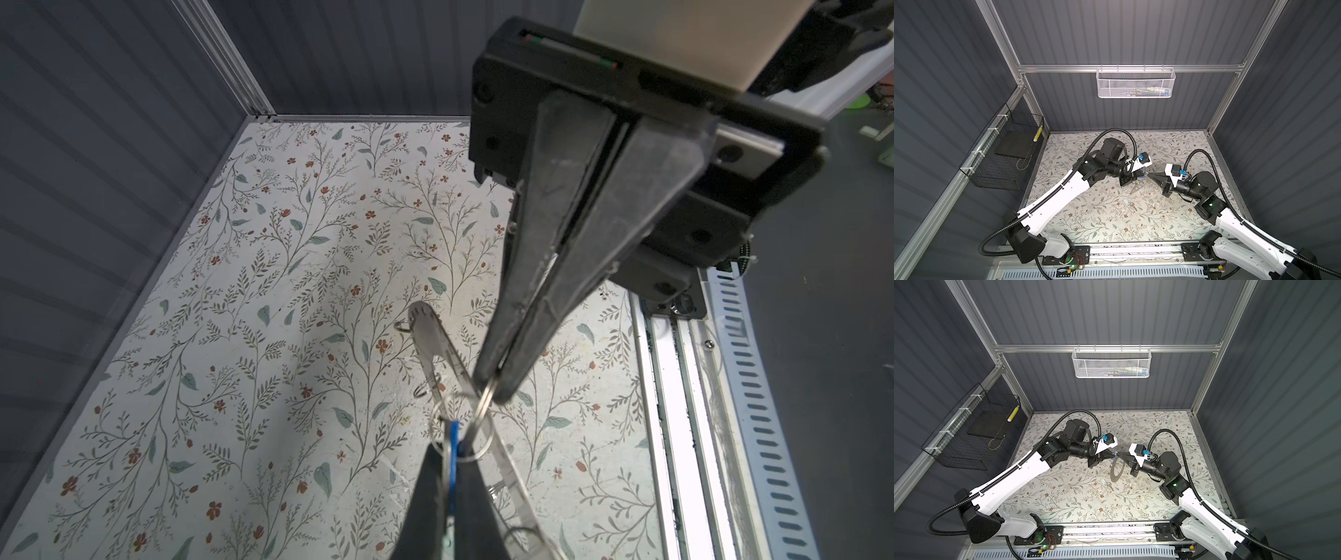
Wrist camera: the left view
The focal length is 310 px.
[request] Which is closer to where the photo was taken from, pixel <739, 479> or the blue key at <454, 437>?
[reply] blue key at <454, 437>
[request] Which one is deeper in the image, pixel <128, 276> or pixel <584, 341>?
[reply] pixel <128, 276>
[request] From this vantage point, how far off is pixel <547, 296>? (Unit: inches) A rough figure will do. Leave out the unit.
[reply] 3
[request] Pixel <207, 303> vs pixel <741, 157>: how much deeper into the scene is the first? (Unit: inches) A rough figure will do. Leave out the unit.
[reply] 15
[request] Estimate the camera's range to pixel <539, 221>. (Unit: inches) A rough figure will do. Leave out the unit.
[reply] 3
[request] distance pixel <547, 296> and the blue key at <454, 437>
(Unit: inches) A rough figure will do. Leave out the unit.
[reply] 2
